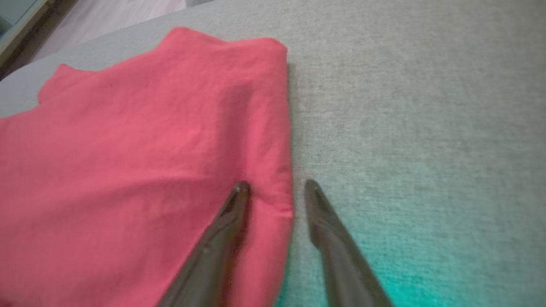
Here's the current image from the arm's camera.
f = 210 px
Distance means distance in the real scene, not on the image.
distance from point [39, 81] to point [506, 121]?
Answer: Close to 51.5 cm.
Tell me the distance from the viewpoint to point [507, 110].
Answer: 7.9 cm or so.
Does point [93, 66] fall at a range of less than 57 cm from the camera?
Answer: Yes.
